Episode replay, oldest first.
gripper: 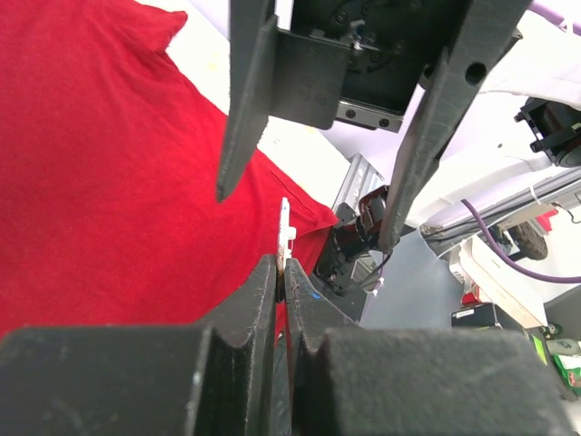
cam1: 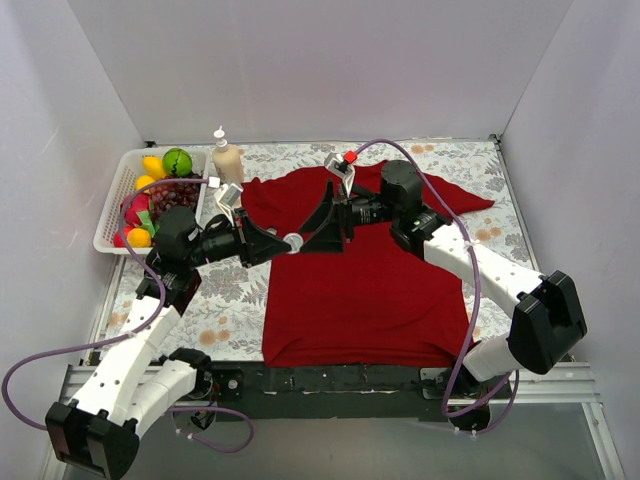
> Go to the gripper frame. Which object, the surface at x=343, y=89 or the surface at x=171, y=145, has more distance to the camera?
the surface at x=171, y=145
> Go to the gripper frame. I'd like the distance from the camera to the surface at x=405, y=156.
about 0.163 meters
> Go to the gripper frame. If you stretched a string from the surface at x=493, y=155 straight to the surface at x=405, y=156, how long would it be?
about 0.363 meters
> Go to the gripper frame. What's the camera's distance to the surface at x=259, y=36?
about 0.151 meters
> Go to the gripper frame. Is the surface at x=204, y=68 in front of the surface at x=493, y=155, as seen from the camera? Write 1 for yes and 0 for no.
0
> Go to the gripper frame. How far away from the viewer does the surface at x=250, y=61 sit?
about 0.153 meters
